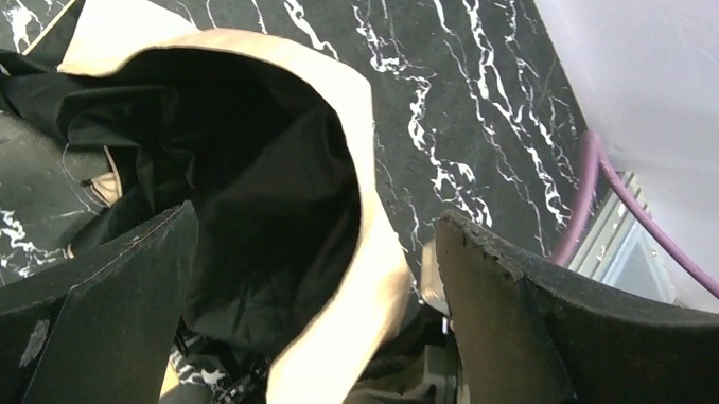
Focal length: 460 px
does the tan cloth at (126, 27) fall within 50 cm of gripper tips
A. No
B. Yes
B. Yes

